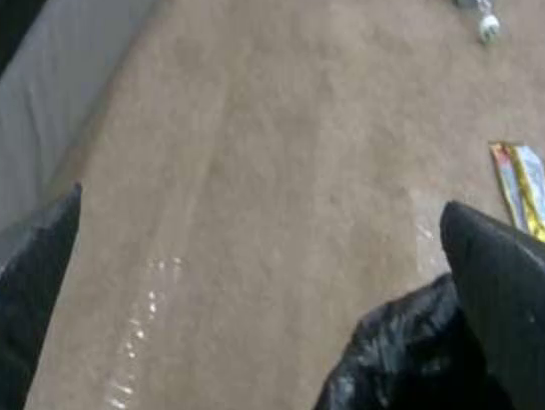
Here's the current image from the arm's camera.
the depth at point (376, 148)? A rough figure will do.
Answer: Somewhere near 785 mm.
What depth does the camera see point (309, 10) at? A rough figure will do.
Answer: Roughly 950 mm.
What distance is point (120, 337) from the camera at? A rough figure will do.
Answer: 566 mm or so.
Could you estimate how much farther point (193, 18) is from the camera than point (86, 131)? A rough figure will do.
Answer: Point (193, 18) sits 176 mm further back.
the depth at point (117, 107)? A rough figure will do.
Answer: It's about 753 mm away.
